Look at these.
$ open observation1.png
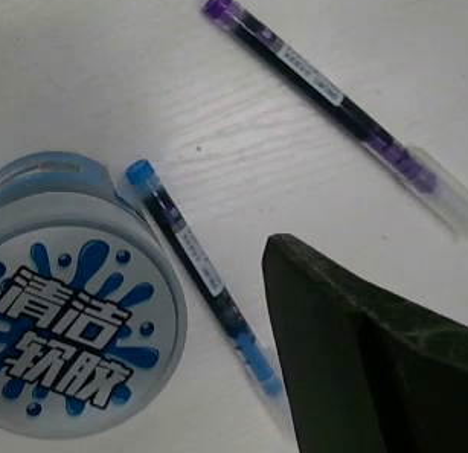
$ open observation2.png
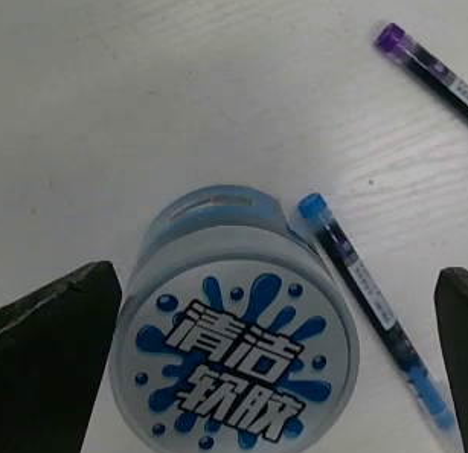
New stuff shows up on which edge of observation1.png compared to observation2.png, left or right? right
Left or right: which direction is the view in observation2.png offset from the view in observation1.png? left
